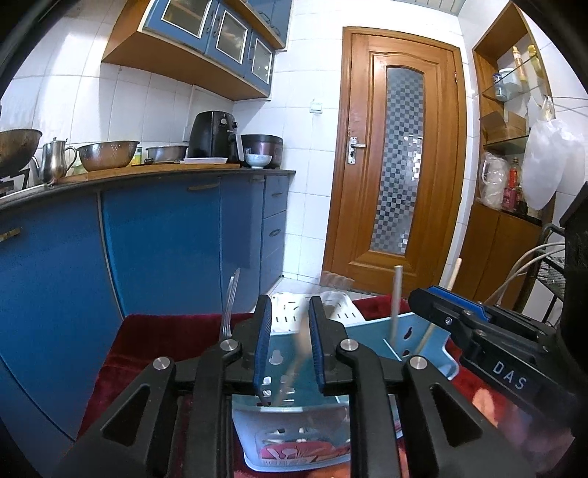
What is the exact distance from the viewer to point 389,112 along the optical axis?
3.888 ft

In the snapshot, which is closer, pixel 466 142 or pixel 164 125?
pixel 164 125

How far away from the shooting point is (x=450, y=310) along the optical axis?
0.375ft

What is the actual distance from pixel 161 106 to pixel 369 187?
4.388ft

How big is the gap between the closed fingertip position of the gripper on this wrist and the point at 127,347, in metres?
0.304

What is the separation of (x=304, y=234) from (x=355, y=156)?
0.647 meters

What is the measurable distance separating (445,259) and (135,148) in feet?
5.877

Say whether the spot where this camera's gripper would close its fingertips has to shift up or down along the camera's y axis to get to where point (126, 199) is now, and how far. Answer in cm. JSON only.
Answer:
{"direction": "up", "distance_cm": 14.3}

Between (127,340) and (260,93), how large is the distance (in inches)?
61.43

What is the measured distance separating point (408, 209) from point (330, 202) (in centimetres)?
52.9

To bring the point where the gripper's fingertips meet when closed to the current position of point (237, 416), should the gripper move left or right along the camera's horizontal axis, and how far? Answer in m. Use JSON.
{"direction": "left", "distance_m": 0.029}

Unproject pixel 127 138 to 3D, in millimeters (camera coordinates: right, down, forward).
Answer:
(-771, -496, 754)

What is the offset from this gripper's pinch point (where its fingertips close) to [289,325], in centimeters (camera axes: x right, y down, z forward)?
(-0.5, 5.4, 10.6)

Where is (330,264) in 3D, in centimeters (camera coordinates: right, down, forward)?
(26.8, 13.6, 159.9)

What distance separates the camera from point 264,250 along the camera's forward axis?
130.7cm

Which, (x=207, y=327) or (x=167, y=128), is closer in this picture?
(x=207, y=327)

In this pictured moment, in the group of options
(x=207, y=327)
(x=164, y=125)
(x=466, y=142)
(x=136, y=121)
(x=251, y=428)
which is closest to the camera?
(x=251, y=428)

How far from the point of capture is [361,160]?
133.3 centimetres

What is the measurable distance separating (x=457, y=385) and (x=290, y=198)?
1462 mm

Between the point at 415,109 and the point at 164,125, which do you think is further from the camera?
the point at 415,109

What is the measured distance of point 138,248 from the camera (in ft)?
1.580

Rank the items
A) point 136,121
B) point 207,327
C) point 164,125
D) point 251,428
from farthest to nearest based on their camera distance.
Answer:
point 164,125
point 136,121
point 207,327
point 251,428

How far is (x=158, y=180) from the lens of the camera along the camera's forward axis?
502 millimetres

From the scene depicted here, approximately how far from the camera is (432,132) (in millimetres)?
1122

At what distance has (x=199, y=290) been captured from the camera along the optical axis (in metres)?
0.772

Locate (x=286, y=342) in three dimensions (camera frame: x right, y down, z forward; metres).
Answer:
(-0.005, 0.069, 0.149)

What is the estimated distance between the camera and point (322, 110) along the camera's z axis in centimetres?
130.8
